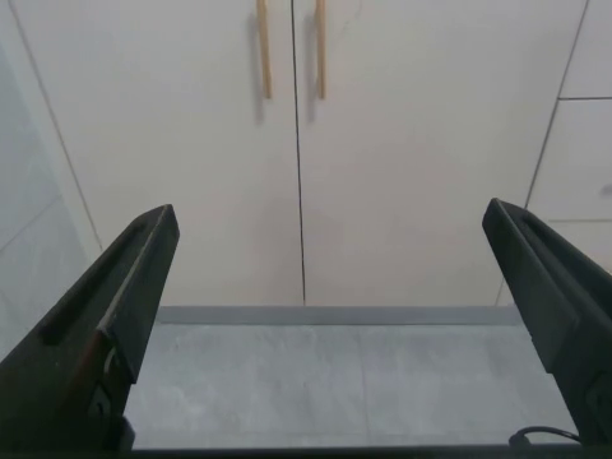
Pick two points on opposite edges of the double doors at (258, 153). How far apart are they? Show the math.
True span ≈ 81.4 cm
Edge pixels: (68, 153), (538, 153)
Apparent span = 538 - 68 = 470 px
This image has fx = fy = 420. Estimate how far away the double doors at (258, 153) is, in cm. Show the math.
Depth = focal length · true span / apparent span = 420 · 81.4 / 470 = 72.7 cm
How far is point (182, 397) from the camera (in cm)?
89.4
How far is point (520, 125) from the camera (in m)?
0.671
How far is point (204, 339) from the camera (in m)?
1.005
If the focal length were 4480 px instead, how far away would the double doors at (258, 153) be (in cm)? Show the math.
Depth = focal length · true span / apparent span = 4480 · 81.4 / 470 = 775.9 cm
